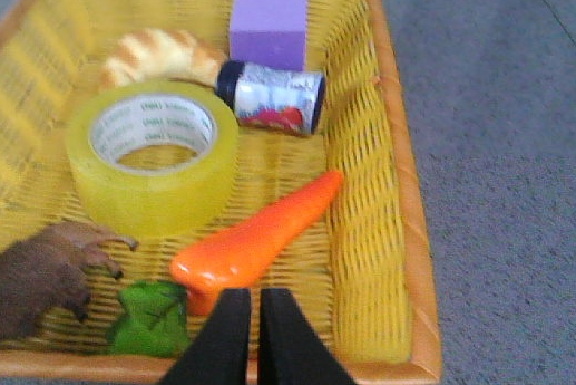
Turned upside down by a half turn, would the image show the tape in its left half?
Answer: No.
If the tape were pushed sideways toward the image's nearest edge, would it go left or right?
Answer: Left.
